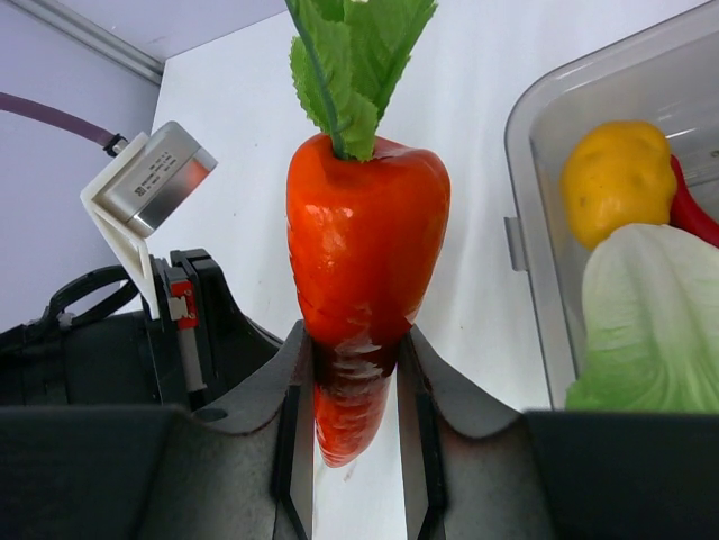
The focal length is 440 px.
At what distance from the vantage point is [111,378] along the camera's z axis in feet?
0.579

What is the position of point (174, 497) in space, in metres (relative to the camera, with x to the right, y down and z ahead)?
(-0.017, 0.019, 0.038)

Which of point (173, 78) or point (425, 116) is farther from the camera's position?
point (173, 78)

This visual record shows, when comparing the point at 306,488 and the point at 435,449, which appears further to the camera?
the point at 306,488

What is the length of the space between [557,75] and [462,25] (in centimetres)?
19.4

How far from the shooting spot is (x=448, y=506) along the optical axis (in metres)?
0.062

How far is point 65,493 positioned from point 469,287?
35.7cm

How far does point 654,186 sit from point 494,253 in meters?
0.127

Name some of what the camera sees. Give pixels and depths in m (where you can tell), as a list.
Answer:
- clear bin (527, 181)
- carrot (365, 236): 0.096 m

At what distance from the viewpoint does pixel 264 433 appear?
0.060 metres

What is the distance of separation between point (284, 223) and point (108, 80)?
45.2 cm

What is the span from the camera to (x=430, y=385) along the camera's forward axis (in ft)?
0.295

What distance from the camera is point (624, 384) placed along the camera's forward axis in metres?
0.215

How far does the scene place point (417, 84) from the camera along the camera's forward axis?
439mm

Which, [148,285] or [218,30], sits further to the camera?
[218,30]

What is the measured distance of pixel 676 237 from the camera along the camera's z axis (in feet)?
0.752

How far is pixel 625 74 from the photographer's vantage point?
0.850ft

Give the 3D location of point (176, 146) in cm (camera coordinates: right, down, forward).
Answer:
(-7.0, -4.8, 16.3)
